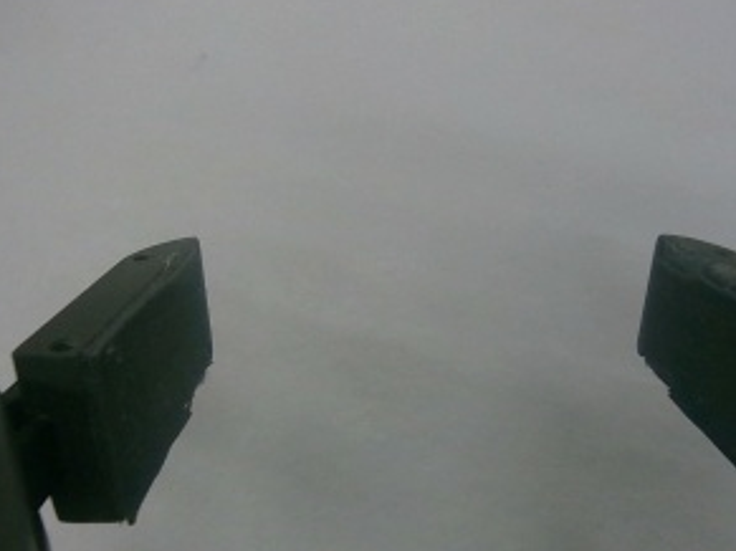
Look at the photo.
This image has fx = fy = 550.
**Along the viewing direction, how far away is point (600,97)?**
16.3 cm

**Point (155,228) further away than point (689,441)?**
yes

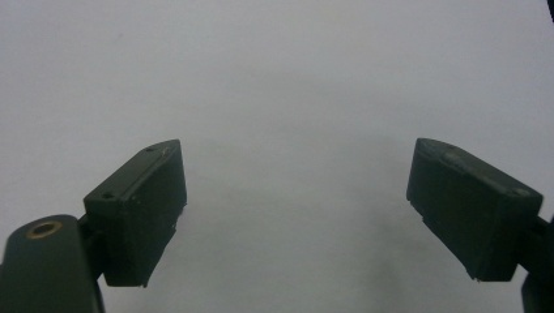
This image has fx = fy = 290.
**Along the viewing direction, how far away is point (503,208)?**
6.4 cm

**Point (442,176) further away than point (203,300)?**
no

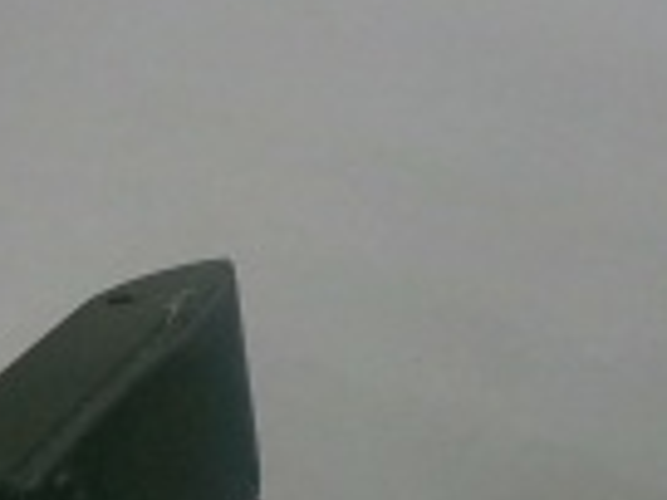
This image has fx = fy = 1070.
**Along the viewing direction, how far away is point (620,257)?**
14.3 cm

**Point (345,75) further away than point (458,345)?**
yes

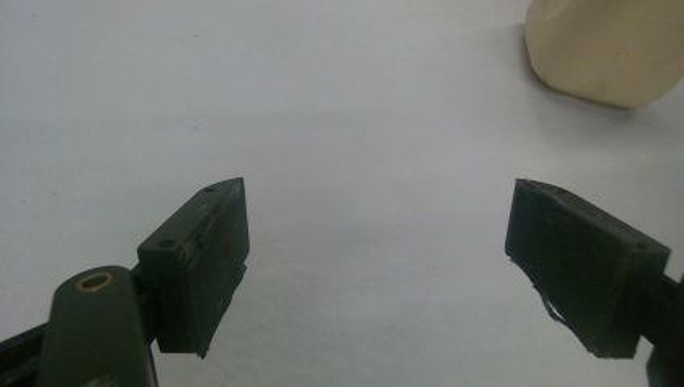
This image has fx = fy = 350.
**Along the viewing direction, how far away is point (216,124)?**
16.5 cm

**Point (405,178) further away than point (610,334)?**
yes

